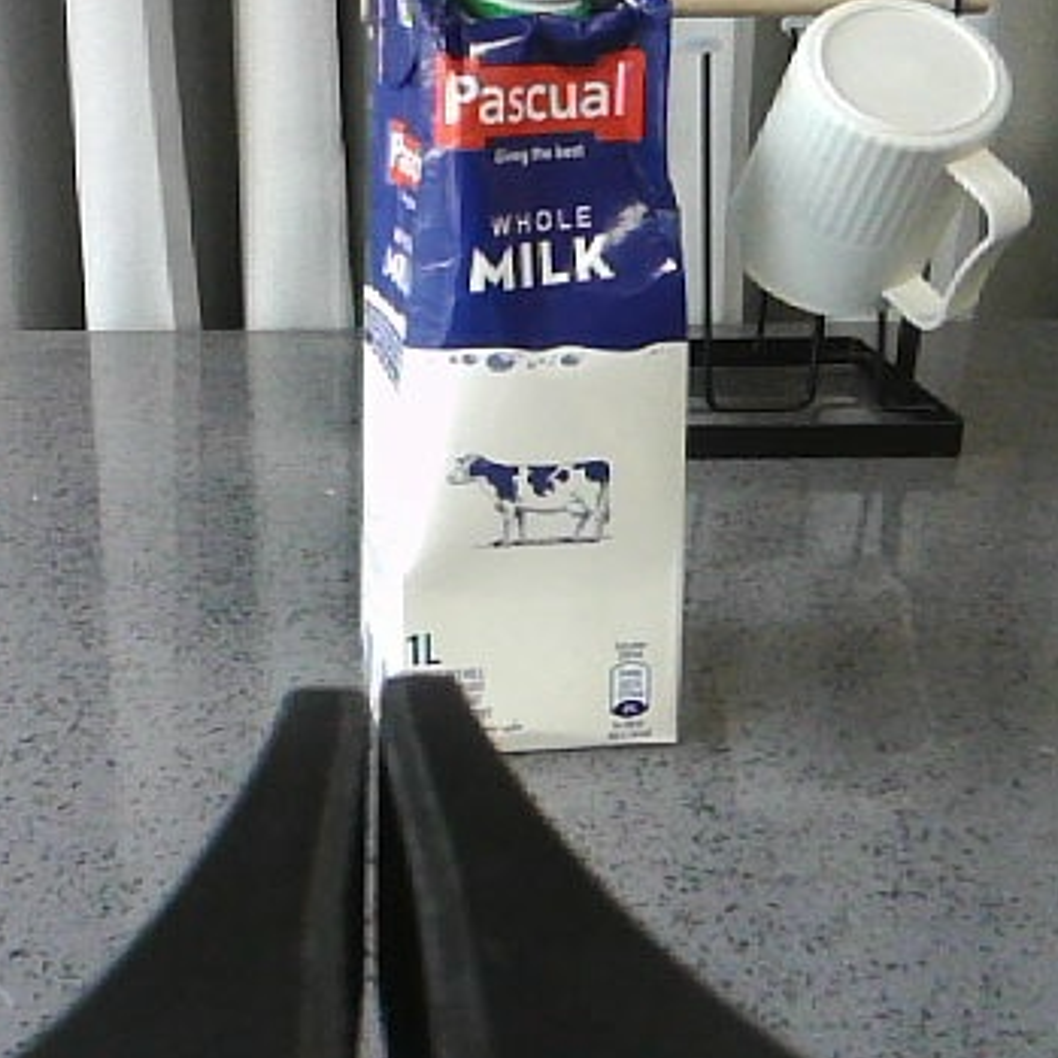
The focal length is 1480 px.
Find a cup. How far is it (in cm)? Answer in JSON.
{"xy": [865, 165], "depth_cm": 52.0}
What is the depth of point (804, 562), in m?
0.49
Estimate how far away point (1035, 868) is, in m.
0.33
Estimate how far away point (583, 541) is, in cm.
35.1
